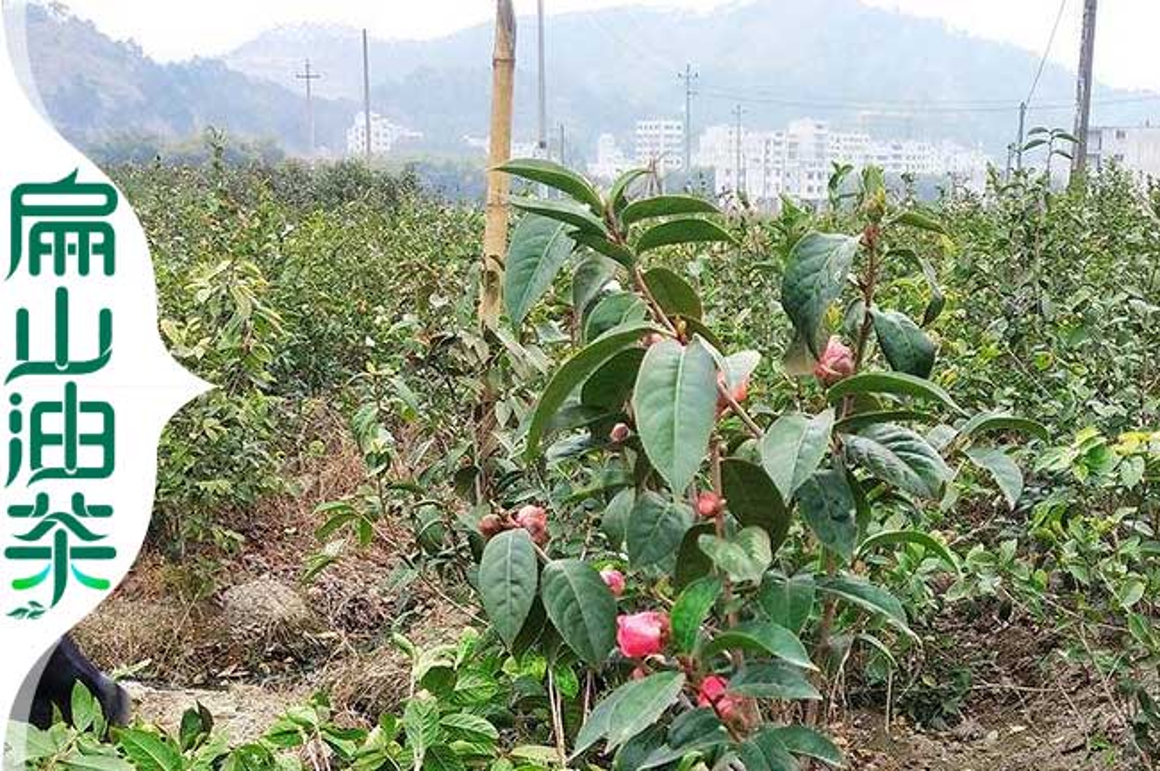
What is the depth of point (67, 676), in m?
2.184
